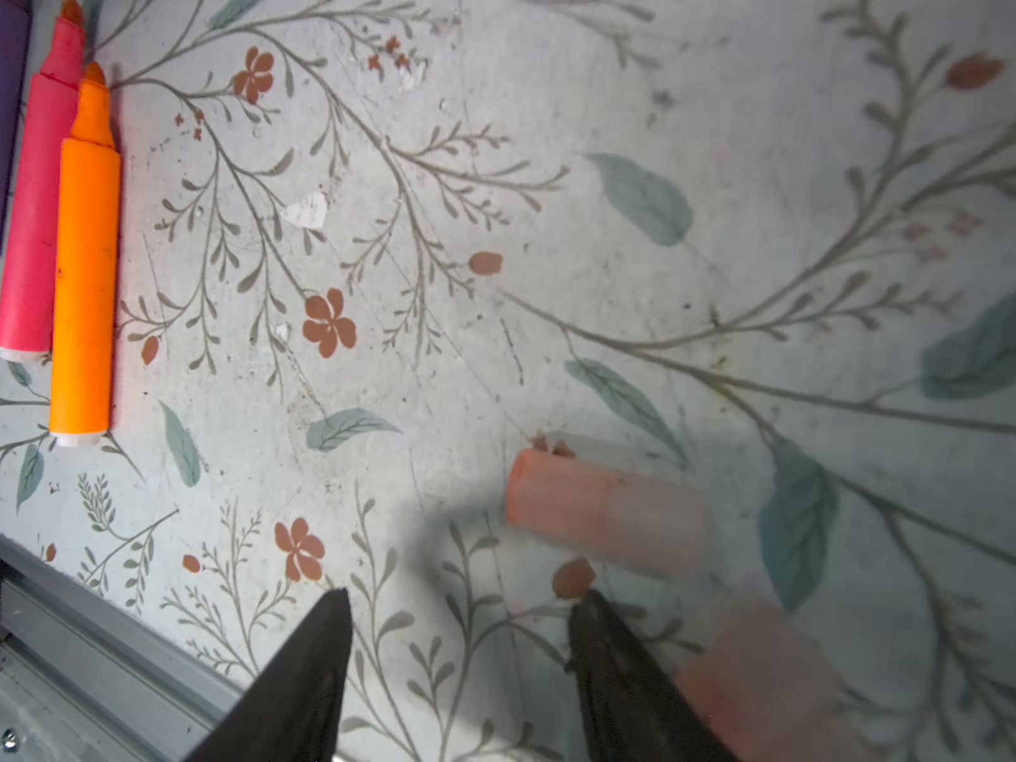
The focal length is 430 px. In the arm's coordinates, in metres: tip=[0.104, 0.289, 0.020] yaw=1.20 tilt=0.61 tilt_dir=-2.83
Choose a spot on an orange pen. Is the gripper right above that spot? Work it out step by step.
Orange pen: at (90, 165)
Where the gripper would land: (479, 590)
Gap right in the picture ≈ -0.133 m
Gap up in the picture ≈ 0.116 m
Picture right, in the arm's axes = (cos(yaw), sin(yaw)) = (cos(1.20), sin(1.20)) = (0.362, 0.932)
Picture up, in the arm's axes = (-sin(yaw), cos(yaw)) = (-0.932, 0.362)
Move = gap right × picture right + gap up × picture up = -0.133 × (0.362, 0.932) + 0.116 × (-0.932, 0.362) = (-0.156, -0.082) m
Goal = tip + move = (0.104, 0.289) + (-0.156, -0.082) = (-0.052, 0.207) m
Distance to move = √((-0.156)² + (-0.082)²) = 0.176 m
Lined up (within 0.02 m)? 0.176 ≥ 0.02, so no
